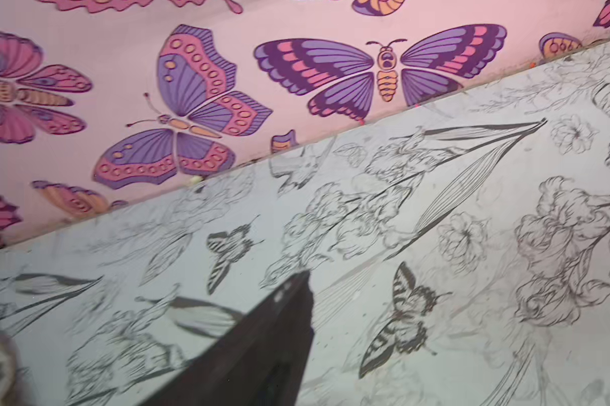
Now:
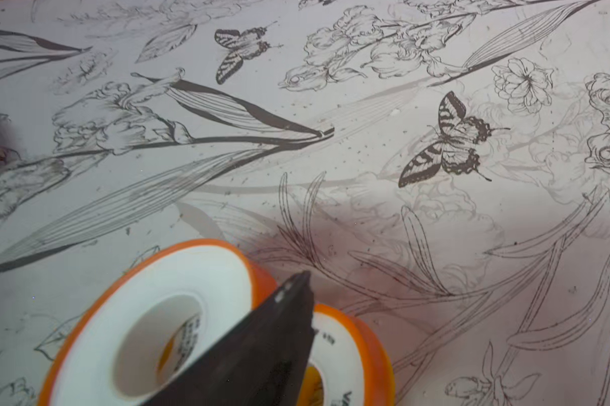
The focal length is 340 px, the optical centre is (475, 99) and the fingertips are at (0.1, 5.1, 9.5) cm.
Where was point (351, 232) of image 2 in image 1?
out of view
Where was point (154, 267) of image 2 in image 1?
out of view
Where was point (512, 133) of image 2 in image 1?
[454, 297]
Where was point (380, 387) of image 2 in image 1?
out of view
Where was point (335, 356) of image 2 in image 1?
out of view
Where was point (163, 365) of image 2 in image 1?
out of view
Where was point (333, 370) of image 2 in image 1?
out of view
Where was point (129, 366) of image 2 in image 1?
out of view
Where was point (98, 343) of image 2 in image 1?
out of view
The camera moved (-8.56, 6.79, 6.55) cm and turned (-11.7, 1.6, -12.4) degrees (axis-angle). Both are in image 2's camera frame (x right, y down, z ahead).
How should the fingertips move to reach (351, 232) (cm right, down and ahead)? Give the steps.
In image 1: out of view, so can't triangulate
Estimated depth: about 22.5 cm
Right of the camera: about -8.2 cm
Down from the camera: about 8.2 cm
From the fingertips = (right, down, depth) - fingertips = (-8.2, 8.2, 22.5) - (0.1, 5.1, 9.5) = (-8.3, 3.1, 13.0) cm
Would closing now pinch that exact spot? no
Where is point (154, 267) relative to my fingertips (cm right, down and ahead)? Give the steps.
In image 1: out of view, so can't triangulate
Estimated depth: about 14.4 cm
Right of the camera: about -13.6 cm
Down from the camera: about 6.7 cm
From the fingertips = (right, down, depth) - fingertips = (-13.6, 6.7, 14.4) - (0.1, 5.1, 9.5) = (-13.7, 1.6, 4.9) cm
Would closing now pinch that exact spot? no
